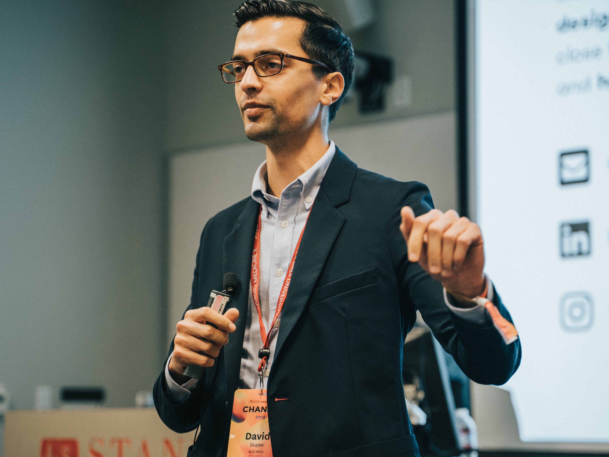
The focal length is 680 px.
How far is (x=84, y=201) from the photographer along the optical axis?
409 cm

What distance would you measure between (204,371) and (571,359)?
2071 millimetres

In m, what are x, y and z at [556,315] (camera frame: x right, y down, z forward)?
(1.07, 0.37, 2.88)

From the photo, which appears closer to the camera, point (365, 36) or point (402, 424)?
point (402, 424)

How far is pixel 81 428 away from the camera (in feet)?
7.86

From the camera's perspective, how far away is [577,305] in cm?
284

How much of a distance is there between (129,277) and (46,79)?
1.31 meters

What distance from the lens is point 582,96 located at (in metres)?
2.93

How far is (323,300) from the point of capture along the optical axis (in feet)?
3.72

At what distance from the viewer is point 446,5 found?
154 inches

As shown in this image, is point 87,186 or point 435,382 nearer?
point 435,382

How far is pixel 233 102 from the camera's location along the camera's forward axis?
4.66m

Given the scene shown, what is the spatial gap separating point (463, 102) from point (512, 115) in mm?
258

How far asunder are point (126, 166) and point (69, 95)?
61 cm

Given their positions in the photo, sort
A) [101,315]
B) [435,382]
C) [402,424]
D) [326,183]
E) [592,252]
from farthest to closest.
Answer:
[101,315]
[592,252]
[435,382]
[326,183]
[402,424]

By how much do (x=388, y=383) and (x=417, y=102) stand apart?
10.0ft

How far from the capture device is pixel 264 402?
3.77ft

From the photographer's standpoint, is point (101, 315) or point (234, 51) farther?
point (101, 315)

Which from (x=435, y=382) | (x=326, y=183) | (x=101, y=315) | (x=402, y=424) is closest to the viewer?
(x=402, y=424)

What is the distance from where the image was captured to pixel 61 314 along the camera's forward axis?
3817 millimetres

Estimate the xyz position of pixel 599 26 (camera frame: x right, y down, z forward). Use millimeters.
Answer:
(1264, -864, 2921)

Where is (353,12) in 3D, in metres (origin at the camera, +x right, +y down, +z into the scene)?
(0.28, -1.23, 3.90)

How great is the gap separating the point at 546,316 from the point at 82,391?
2.04 m
